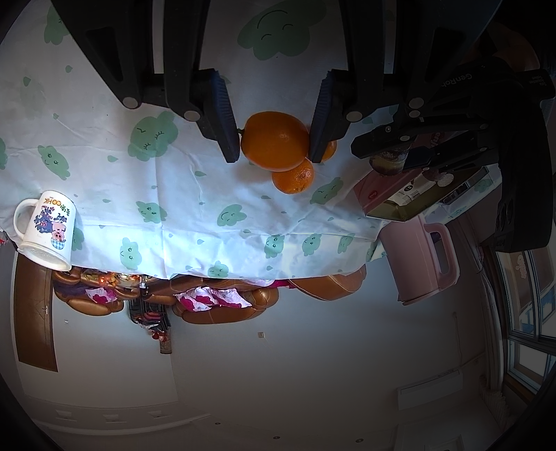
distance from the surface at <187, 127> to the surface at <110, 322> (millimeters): 4358
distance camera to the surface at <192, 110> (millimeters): 73
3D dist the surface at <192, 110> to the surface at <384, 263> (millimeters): 2609
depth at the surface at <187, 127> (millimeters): 172
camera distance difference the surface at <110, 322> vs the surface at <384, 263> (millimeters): 382
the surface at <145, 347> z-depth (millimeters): 3025
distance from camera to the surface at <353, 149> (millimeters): 154
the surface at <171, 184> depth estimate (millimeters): 235
